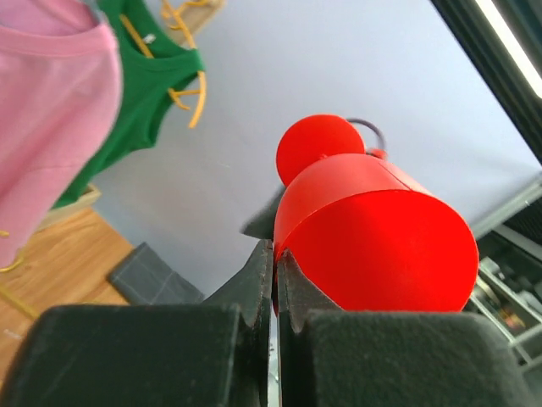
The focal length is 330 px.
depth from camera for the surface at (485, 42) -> 2746mm
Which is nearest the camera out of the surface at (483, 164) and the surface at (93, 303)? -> The surface at (93, 303)
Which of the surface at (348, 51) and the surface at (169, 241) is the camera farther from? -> The surface at (169, 241)
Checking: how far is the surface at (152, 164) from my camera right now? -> 847mm
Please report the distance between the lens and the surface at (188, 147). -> 834mm
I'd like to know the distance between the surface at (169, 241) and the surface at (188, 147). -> 268mm
